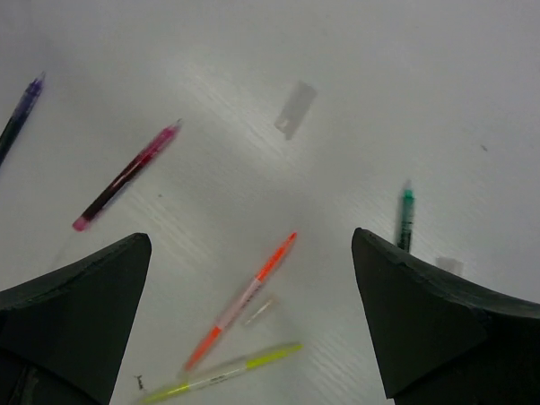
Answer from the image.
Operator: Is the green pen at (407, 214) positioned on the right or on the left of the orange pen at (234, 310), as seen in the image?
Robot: Right
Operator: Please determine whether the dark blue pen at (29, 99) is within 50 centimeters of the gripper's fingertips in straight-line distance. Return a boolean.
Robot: True
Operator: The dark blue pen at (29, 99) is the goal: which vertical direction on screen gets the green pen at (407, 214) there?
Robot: Up
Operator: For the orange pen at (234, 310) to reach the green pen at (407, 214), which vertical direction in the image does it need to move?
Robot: Up
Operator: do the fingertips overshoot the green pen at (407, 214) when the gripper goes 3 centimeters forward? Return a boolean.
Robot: False
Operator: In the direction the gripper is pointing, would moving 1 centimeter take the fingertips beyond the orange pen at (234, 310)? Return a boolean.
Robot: False
